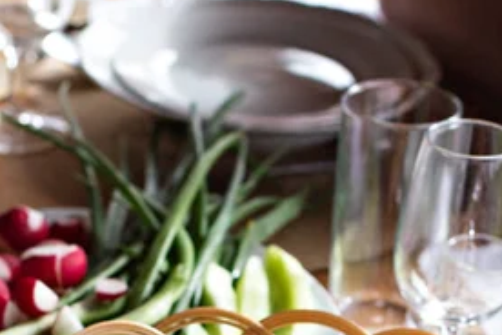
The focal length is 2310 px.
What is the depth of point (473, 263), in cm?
125.6
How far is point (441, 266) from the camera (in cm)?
126.8
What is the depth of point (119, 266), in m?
1.37
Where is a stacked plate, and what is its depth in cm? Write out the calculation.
Pixel: (246, 60)
Endpoints: (79, 50), (435, 71)
Size in the image = √((435 − 79)² + (71 − 50)²) = 357 px
Real size ≈ 26.1 cm
Depth = focal length × real size / size in the image = 2310 × 26.1 / 357 = 168.9 cm
